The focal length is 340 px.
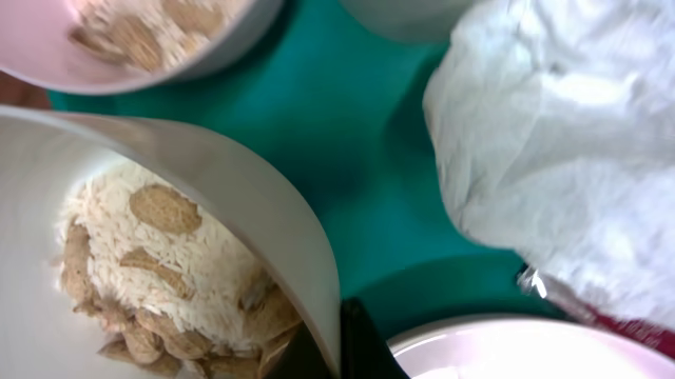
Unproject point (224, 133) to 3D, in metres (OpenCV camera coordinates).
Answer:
(-0.047, -0.024, 0.142)

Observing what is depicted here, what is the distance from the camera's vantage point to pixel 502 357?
0.138 meters

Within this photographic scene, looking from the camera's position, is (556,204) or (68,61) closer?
(556,204)

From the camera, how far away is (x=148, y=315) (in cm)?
12.5

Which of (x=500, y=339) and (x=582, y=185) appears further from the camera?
(x=500, y=339)

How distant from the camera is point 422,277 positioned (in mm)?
142

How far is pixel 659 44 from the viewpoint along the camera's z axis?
0.331 ft

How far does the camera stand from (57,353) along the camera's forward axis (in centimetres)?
11.5

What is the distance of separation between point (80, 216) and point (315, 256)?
0.293 ft

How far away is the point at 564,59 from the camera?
0.315 feet

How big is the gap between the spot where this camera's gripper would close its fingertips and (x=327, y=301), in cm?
1.6

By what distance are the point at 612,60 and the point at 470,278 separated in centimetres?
8.8

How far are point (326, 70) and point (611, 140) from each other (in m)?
0.095

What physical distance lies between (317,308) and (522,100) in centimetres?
7.6

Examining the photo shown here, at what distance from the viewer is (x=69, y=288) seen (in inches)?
4.77

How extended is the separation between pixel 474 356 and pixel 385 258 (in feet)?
0.176

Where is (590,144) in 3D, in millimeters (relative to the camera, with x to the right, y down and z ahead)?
(66, -12, 89)

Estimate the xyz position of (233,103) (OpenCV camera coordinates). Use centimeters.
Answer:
(-4.3, -3.6, 14.0)

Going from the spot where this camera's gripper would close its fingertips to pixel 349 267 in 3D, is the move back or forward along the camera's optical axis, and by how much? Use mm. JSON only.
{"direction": "forward", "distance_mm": 49}

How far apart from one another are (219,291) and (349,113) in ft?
0.273

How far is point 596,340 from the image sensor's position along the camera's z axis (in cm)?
12.2

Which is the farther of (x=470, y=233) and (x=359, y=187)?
(x=359, y=187)

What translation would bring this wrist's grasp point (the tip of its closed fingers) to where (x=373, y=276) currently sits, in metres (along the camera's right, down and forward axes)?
(0.016, 0.002, 0.049)

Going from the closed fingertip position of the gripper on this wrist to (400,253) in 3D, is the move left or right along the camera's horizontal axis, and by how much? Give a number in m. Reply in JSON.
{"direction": "right", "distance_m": 0.026}

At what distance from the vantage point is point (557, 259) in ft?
0.312
